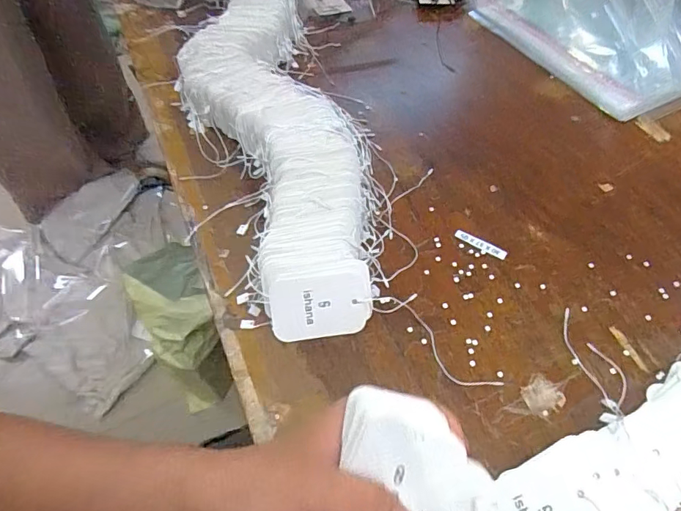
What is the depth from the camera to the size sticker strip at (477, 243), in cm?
41.7
